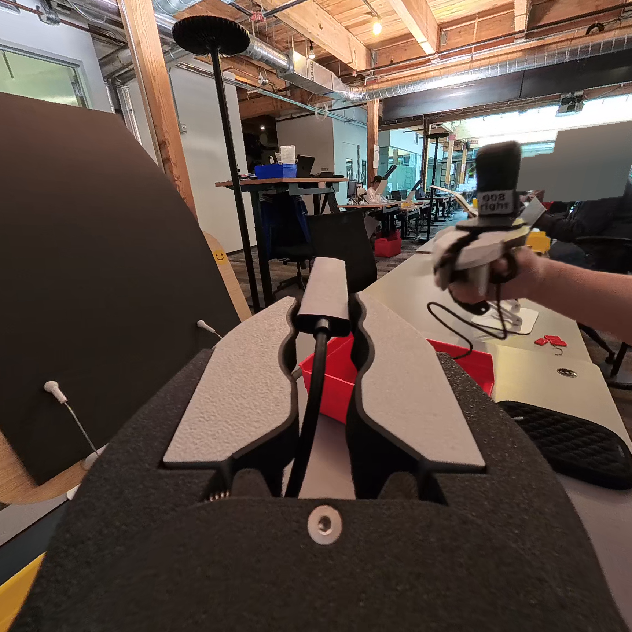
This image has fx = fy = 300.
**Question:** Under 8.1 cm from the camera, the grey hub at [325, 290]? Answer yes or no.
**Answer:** no

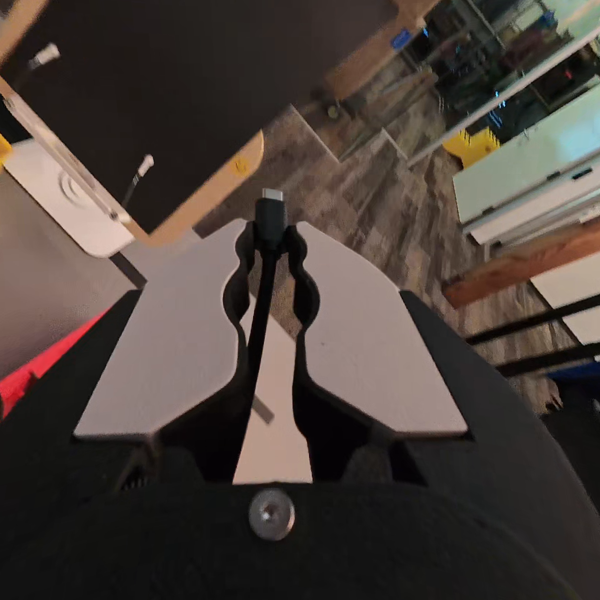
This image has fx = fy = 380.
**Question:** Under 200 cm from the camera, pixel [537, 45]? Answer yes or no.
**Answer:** no

